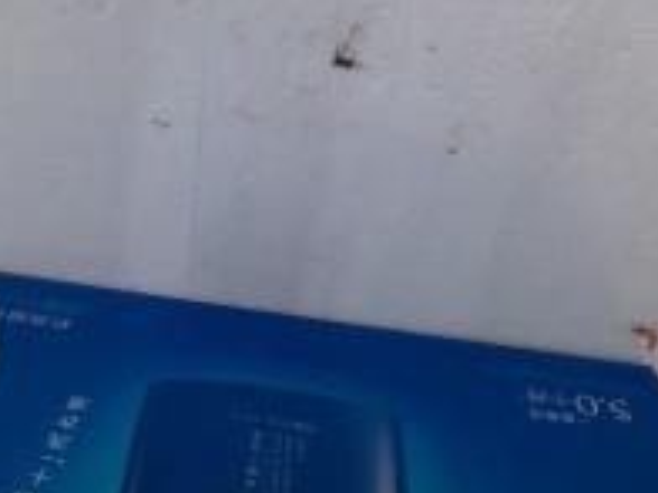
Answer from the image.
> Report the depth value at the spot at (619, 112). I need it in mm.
217
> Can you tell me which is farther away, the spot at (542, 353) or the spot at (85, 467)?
spot at (542, 353)
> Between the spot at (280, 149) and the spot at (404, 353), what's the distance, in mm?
75
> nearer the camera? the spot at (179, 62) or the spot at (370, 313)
spot at (179, 62)
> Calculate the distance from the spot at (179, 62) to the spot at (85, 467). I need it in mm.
114
